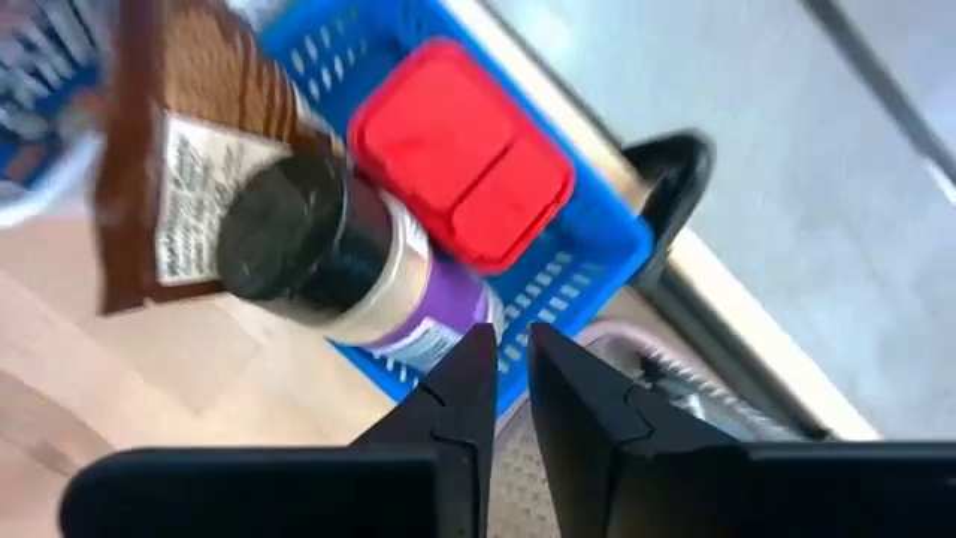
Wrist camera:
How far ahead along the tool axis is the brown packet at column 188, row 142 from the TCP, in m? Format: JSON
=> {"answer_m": 0.014}
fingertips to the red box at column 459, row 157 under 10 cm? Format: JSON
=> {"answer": true}
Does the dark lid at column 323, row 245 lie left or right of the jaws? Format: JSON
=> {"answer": "left"}
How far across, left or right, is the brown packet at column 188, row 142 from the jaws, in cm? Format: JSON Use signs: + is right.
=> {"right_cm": -7.4}
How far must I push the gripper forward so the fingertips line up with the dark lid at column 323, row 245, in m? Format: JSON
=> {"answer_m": 0.013}
